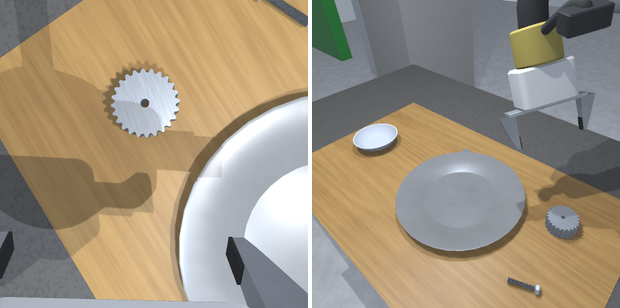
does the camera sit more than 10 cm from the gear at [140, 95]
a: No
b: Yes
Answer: b
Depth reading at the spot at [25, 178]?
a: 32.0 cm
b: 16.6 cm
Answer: a
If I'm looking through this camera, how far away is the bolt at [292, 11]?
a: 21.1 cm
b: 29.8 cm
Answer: b
